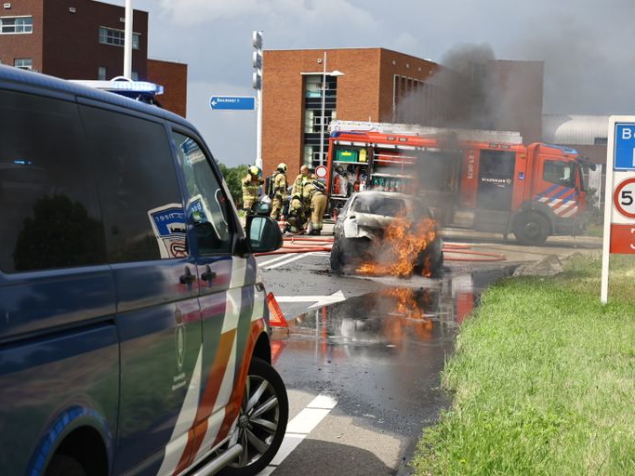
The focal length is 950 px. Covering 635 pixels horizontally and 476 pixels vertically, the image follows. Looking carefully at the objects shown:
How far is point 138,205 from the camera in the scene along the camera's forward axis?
377 cm

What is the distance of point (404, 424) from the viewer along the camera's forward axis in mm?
6698

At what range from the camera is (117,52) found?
237ft

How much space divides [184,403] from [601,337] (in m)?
6.45

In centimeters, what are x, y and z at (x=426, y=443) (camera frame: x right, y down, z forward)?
(69, 130, 601)

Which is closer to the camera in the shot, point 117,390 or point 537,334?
point 117,390

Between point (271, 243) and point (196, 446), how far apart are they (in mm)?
1268

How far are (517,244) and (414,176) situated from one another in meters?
3.93

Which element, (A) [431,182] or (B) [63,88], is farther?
(A) [431,182]

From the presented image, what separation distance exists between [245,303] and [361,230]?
12.5m

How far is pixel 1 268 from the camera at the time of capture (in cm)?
269

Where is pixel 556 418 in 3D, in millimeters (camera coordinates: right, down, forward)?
(1521, 1151, 6032)

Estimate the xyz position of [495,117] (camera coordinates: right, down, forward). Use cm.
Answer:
(545, -370, 2912)

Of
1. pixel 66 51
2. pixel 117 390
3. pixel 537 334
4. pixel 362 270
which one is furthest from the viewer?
pixel 66 51

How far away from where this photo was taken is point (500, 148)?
30.5 meters

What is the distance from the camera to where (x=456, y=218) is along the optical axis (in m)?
29.0

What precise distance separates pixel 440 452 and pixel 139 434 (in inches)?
97.2

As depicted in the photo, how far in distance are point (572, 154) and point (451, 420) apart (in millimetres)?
25801

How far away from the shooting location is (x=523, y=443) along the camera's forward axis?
5.46 m

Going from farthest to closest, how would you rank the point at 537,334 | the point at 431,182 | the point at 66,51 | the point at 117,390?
1. the point at 66,51
2. the point at 431,182
3. the point at 537,334
4. the point at 117,390

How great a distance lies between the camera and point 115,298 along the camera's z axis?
339 cm

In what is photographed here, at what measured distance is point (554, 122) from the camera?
1357 inches
